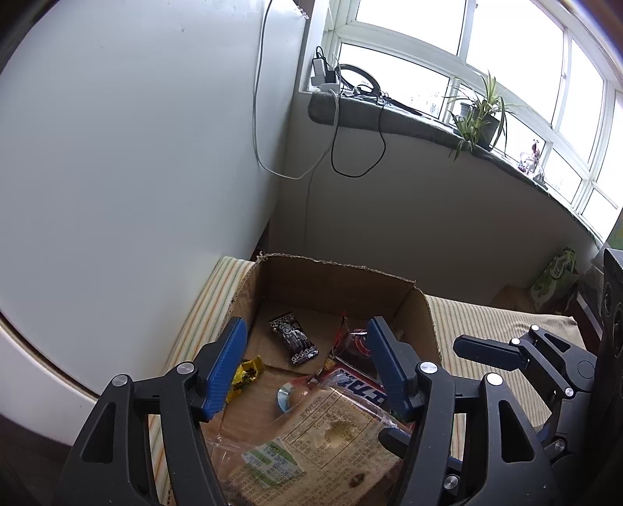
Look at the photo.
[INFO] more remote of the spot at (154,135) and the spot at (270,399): the spot at (270,399)
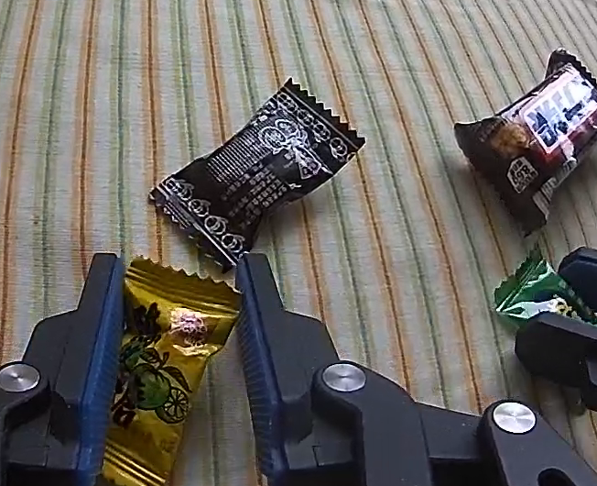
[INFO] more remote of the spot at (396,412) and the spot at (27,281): the spot at (27,281)
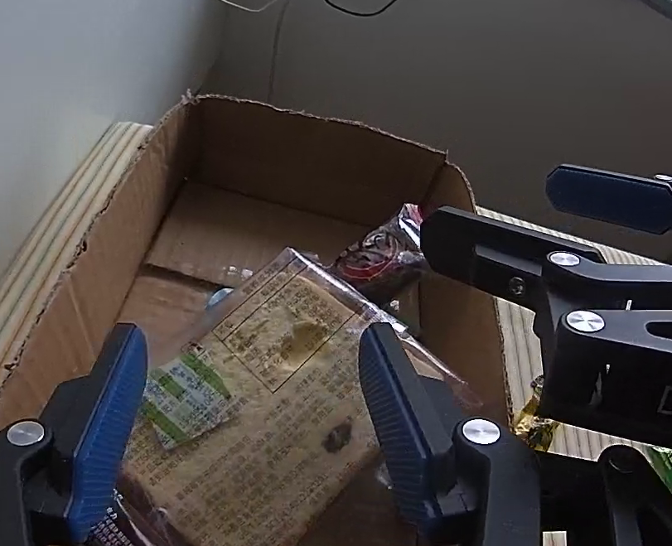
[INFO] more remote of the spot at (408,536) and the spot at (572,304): the spot at (408,536)
